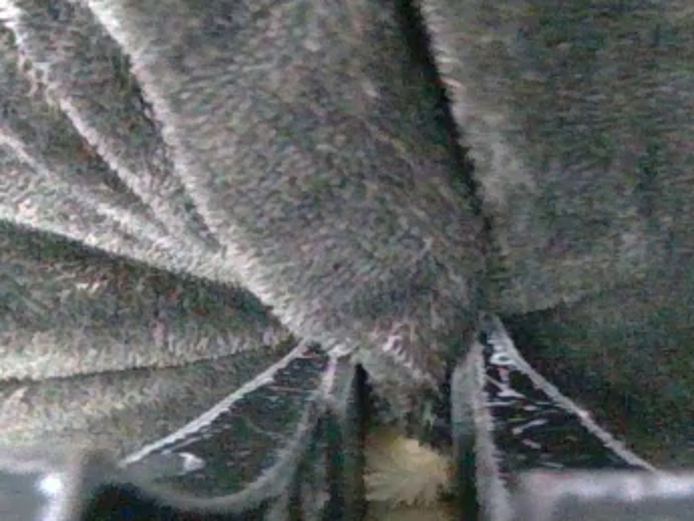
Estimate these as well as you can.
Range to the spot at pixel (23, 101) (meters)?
Approximately 0.136 m.

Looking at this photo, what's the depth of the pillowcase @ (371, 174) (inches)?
About 4.7 in from the camera.

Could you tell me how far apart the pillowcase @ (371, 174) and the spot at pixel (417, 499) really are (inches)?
~1.9 in

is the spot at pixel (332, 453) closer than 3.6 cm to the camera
no

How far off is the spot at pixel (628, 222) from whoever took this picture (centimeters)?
12.6 cm from the camera.

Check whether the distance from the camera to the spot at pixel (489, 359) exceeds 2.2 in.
yes

